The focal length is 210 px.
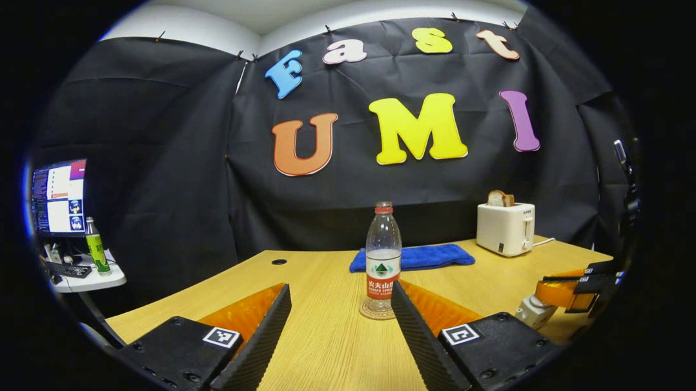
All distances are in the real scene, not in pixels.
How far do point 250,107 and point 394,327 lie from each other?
1.140 metres

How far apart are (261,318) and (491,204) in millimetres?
659

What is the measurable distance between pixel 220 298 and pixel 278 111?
2.888 feet

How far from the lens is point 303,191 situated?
749 mm

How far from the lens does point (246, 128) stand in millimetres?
862

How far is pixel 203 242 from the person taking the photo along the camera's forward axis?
2.226 feet

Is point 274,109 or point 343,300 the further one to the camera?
point 274,109

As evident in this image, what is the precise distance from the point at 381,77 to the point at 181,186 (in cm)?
98.5

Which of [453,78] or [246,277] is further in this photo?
[453,78]

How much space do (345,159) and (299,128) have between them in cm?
26.6

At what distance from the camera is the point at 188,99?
650 mm

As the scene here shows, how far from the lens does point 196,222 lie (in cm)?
66.9

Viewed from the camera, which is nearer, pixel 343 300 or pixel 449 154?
pixel 343 300

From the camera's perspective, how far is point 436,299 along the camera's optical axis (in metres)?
0.103

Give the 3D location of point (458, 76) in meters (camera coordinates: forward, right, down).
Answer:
(0.627, 0.465, -0.570)

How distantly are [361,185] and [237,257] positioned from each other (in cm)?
66.2

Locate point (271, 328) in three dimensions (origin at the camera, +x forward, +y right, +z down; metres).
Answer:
(0.083, -0.041, 0.082)

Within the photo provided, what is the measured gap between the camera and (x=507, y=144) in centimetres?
56.5

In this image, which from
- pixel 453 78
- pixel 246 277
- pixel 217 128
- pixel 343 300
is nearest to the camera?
pixel 343 300

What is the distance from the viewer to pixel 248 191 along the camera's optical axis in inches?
32.44

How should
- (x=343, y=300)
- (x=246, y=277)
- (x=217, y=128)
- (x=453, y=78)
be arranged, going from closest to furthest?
(x=343, y=300) → (x=246, y=277) → (x=453, y=78) → (x=217, y=128)

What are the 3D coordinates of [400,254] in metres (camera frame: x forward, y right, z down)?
(0.301, 0.083, 0.105)

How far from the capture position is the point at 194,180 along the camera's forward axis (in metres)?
0.685
